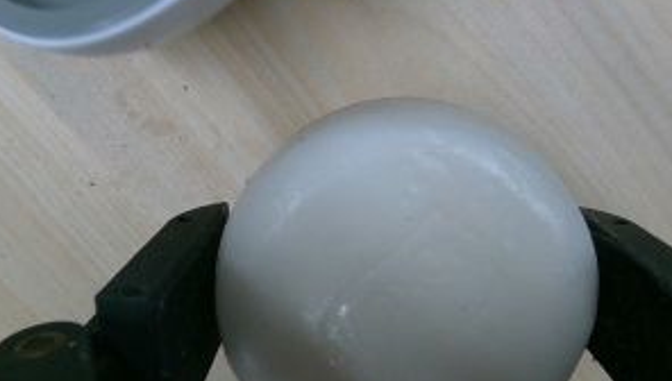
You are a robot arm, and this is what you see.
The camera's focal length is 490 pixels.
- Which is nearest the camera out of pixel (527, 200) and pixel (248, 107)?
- Pixel (527, 200).
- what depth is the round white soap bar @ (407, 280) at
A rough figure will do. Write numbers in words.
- Eight centimetres.
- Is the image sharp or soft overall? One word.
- Soft
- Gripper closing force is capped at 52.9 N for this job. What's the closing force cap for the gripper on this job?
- The closing force cap is 52.9 N.
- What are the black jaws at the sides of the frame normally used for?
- They're used for gripping and holding objects.
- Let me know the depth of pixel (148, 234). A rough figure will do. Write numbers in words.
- Sixteen centimetres.
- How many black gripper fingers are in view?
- There are two black gripper fingers in view.
